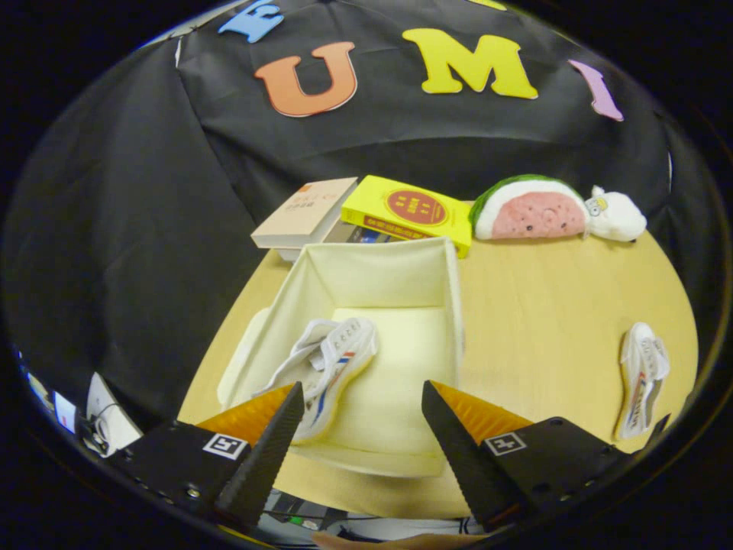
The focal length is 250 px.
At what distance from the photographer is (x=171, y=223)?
620 millimetres

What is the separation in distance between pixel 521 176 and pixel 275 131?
2.514 feet

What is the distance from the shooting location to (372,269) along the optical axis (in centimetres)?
32.0

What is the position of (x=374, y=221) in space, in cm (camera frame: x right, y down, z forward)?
(1.5, -11.9, 46.5)

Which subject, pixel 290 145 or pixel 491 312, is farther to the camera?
pixel 290 145

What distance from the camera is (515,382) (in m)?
0.259

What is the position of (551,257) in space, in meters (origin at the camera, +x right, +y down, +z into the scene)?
(0.394, -0.044, 0.413)

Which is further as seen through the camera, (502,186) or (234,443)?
(502,186)

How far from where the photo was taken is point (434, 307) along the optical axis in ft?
1.225

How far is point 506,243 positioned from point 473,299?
0.654 ft

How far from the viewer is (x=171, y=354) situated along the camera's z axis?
61.6 centimetres

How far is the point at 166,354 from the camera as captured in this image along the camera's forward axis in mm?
600

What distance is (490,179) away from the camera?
64.8cm

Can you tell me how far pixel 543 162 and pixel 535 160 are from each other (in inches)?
1.22

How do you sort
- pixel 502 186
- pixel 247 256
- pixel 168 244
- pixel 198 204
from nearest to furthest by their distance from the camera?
pixel 502 186, pixel 168 244, pixel 198 204, pixel 247 256

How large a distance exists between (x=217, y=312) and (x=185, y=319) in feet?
0.462

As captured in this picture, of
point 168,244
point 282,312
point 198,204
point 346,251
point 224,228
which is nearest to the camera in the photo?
point 282,312

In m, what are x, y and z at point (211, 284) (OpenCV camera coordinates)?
(-0.573, 0.037, 0.778)

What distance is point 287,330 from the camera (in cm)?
27.1

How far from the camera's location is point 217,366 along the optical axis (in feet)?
1.174

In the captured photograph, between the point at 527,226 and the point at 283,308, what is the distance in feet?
1.575

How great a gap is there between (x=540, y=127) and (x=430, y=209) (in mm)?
534

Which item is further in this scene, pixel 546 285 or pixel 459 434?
pixel 546 285
